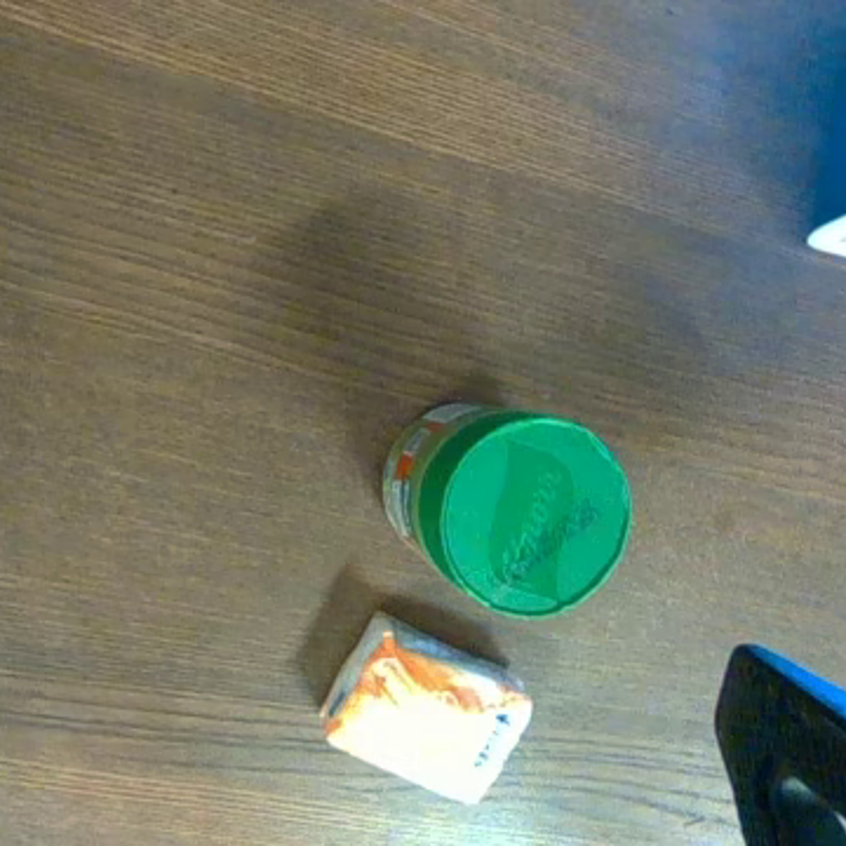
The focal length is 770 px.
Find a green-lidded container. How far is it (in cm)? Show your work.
Pixel: (504, 482)
Edges: (445, 575), (576, 425)
Apparent size = √((576 - 445)² + (575 - 425)²) = 199 px
Physical size ≈ 6.4 cm
Depth = focal length × physical size / apparent size = 770 × 6.4 / 199 = 24.8 cm
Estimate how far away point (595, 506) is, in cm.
24.9
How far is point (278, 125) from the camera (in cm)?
30.4
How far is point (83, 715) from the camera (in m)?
0.306
